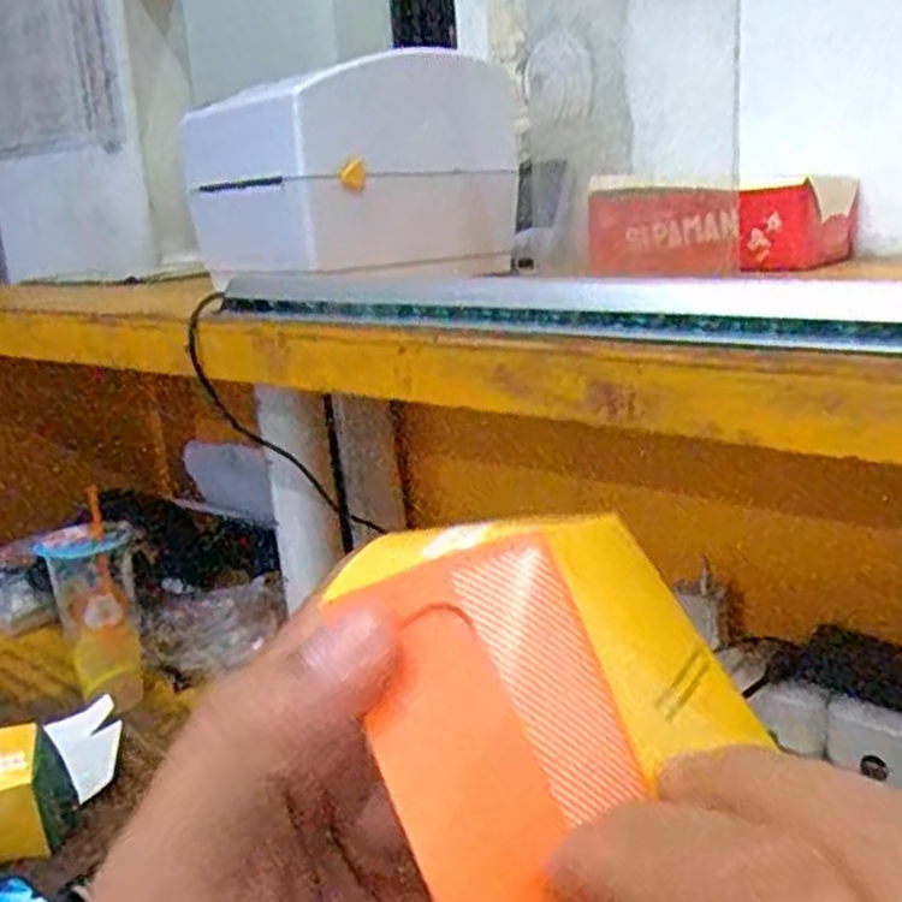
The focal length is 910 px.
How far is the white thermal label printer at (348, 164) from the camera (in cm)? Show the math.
Edge pixels: (182, 164), (518, 164)
Actual size ≈ 26.7 cm
Size in the image = 518 - 182 = 336 px
Distance from the camera = focal length · actual size / size in the image = 910 · 26.7 / 336 = 72.3 cm
